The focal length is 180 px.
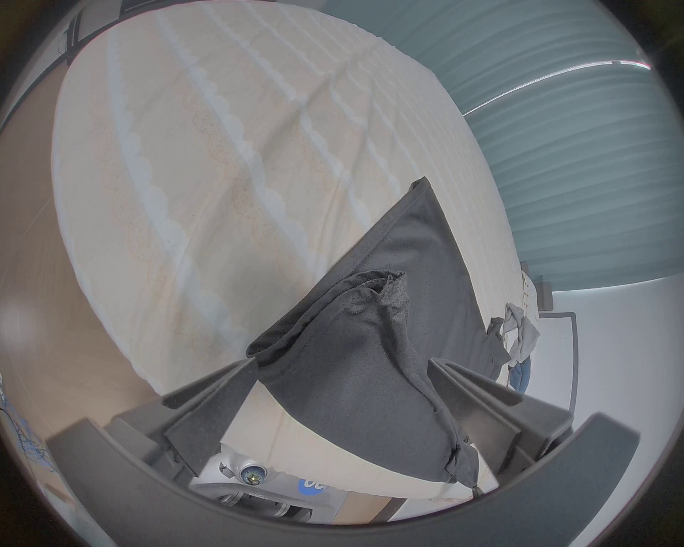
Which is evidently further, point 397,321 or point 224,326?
point 397,321

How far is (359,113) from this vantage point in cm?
18.9

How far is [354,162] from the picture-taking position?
173mm

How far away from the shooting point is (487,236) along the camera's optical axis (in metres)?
0.44

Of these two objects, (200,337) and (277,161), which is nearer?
(200,337)

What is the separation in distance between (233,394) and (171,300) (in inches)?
2.55

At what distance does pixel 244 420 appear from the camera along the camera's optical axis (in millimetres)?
96

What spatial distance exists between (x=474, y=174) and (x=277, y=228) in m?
0.68

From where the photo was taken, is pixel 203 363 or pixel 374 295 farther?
pixel 374 295

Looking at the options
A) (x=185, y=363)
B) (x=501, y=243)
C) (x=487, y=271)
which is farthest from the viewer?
(x=501, y=243)

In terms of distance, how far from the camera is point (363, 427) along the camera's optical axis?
13.8 cm

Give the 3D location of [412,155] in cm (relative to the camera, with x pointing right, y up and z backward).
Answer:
(11.2, 18.5, -24.7)

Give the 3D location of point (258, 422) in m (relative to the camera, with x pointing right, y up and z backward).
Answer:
(-0.057, -0.104, -0.100)

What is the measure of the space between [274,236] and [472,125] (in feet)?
5.45

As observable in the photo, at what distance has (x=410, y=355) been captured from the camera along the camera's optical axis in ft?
0.55

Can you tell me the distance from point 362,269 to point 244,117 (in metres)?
0.17

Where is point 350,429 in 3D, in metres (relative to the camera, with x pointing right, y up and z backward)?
(0.009, -0.137, -0.132)

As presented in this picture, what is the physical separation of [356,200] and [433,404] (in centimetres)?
25.9

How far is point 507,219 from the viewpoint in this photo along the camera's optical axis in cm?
88.3

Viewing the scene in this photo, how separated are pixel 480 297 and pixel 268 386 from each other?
43.4 cm

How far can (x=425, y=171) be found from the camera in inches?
10.36

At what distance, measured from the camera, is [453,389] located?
6.5 cm

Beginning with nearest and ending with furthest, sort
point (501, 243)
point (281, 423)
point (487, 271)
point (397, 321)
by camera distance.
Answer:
1. point (281, 423)
2. point (397, 321)
3. point (487, 271)
4. point (501, 243)
